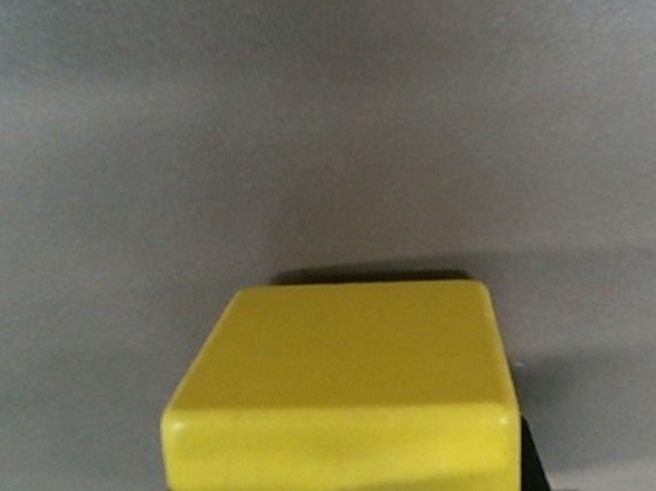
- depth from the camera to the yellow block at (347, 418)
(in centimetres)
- about 10.6 cm
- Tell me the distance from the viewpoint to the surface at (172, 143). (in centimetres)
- about 14.5 cm
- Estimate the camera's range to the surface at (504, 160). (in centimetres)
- about 13.9 cm
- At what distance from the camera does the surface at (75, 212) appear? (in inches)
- about 6.0 in
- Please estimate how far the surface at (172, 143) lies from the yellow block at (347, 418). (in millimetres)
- about 67 mm
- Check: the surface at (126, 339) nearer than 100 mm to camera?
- no
